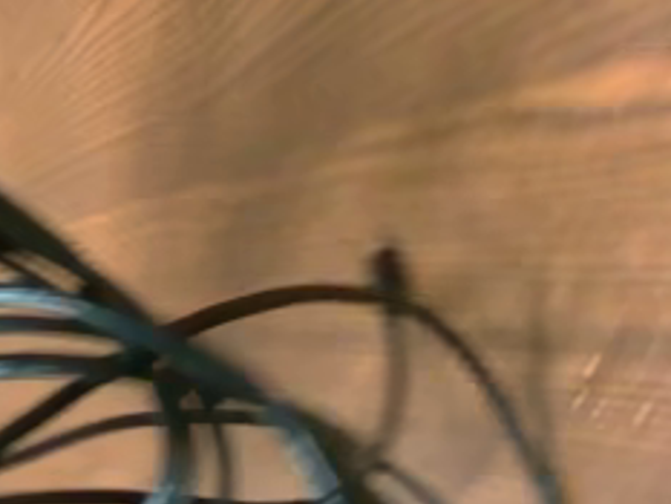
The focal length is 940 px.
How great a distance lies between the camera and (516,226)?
299mm

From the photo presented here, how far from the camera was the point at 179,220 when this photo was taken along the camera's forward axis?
0.481 meters

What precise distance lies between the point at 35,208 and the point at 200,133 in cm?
25.6

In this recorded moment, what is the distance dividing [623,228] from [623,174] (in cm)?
1.5

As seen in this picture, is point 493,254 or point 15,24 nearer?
point 493,254

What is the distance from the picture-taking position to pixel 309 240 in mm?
388

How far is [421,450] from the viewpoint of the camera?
342 millimetres

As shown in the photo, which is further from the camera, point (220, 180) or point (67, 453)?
point (67, 453)

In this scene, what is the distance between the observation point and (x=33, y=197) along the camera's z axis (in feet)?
2.165

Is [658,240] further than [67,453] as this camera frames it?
No

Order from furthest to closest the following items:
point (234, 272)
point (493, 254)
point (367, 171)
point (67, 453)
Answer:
point (67, 453)
point (234, 272)
point (367, 171)
point (493, 254)

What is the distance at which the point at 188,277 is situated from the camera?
47.6 cm

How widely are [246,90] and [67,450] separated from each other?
34.2 centimetres

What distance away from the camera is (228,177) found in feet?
1.431

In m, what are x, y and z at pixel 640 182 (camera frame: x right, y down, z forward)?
(0.082, -0.019, 0.263)

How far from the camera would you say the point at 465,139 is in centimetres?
31.3

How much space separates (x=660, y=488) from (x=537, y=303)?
2.49 inches

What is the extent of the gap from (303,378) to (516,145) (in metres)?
0.152

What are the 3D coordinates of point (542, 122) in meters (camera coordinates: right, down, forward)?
(0.061, -0.039, 0.288)

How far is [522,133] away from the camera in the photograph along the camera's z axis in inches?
11.57

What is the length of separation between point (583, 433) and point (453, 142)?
0.102m

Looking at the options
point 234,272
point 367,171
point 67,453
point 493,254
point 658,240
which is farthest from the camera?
point 67,453

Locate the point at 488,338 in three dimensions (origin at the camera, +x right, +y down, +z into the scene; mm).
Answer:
(49, 28, 312)
